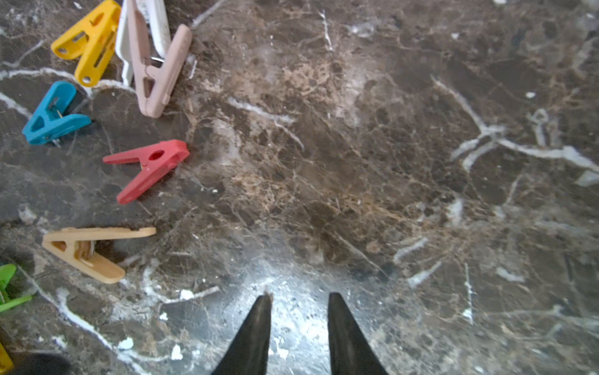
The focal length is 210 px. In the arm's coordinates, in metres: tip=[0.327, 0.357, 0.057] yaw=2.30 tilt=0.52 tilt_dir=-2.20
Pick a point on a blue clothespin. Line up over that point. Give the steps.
Blue clothespin: at (48, 125)
Spot straight below the gripper: (306, 272)
Gap right in the image ≈ -0.180 m
Gap up in the image ≈ 0.090 m
Image right, in the arm's axes = (cos(yaw), sin(yaw)) = (cos(2.30), sin(2.30)) = (-0.666, 0.746)
Image up, in the arm's axes = (-sin(yaw), cos(yaw)) = (-0.746, -0.666)
Move = gap right × image right + gap up × image up = -0.180 × (-0.666, 0.746) + 0.090 × (-0.746, -0.666) = (0.053, -0.194) m
Goal = tip + move = (0.327, 0.357) + (0.053, -0.194) = (0.380, 0.163) m
Length of the move = √(0.053² + (-0.194)²) = 0.201 m
Lined up to begin with (within 0.02 m)? 0.201 ≥ 0.02, so no
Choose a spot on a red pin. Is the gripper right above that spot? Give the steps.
Red pin: at (159, 158)
Spot straight below the gripper: (306, 272)
Gap right in the image ≈ -0.100 m
Gap up in the image ≈ 0.069 m
Image right, in the arm's axes = (cos(yaw), sin(yaw)) = (cos(2.30), sin(2.30)) = (-0.666, 0.746)
Image up, in the arm's axes = (-sin(yaw), cos(yaw)) = (-0.746, -0.666)
Move = gap right × image right + gap up × image up = -0.100 × (-0.666, 0.746) + 0.069 × (-0.746, -0.666) = (0.015, -0.121) m
Goal = tip + move = (0.327, 0.357) + (0.015, -0.121) = (0.342, 0.236) m
Length of the move = √(0.015² + (-0.121)²) = 0.122 m
Lined up (within 0.02 m)? 0.122 ≥ 0.02, so no
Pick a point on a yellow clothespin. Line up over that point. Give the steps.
Yellow clothespin: at (88, 41)
Spot straight below the gripper: (306, 272)
Gap right in the image ≈ -0.158 m
Gap up in the image ≈ 0.148 m
Image right, in the arm's axes = (cos(yaw), sin(yaw)) = (cos(2.30), sin(2.30)) = (-0.666, 0.746)
Image up, in the arm's axes = (-sin(yaw), cos(yaw)) = (-0.746, -0.666)
Move = gap right × image right + gap up × image up = -0.158 × (-0.666, 0.746) + 0.148 × (-0.746, -0.666) = (-0.005, -0.216) m
Goal = tip + move = (0.327, 0.357) + (-0.005, -0.216) = (0.322, 0.141) m
Length of the move = √((-0.005)² + (-0.216)²) = 0.216 m
Lined up to begin with (within 0.02 m)? 0.216 ≥ 0.02, so no
